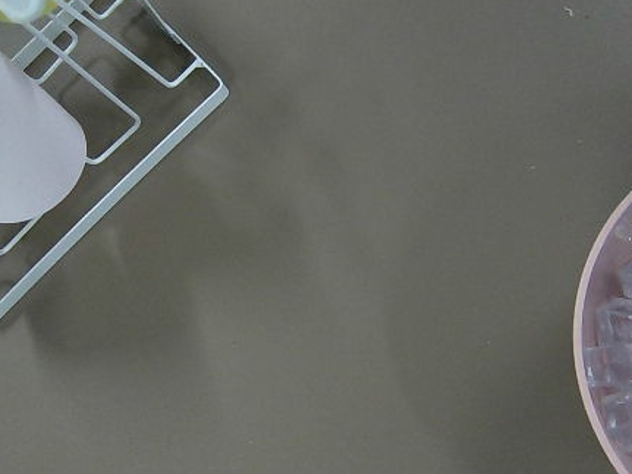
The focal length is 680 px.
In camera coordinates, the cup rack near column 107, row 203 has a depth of 45.9 centimeters.
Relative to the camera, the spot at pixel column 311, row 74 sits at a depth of 45.6 centimeters.
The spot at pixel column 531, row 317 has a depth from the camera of 39.8 centimeters.
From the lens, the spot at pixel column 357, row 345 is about 41.2 centimeters away.
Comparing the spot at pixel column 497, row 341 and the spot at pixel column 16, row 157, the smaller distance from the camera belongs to the spot at pixel column 16, row 157.
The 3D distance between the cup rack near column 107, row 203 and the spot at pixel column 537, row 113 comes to 28.4 centimeters.
